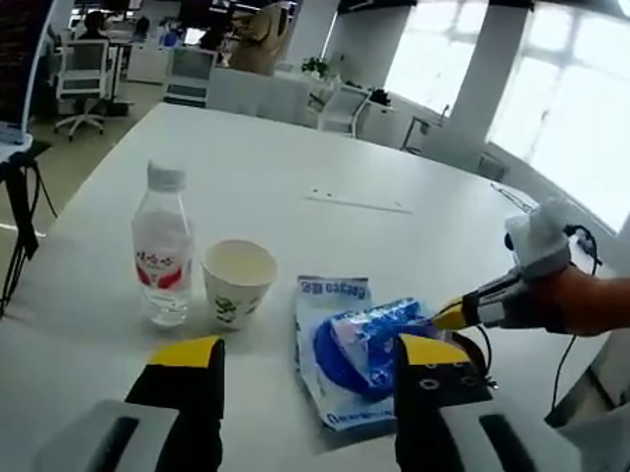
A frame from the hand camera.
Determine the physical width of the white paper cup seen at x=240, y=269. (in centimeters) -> I'd put it at 6.8 cm.
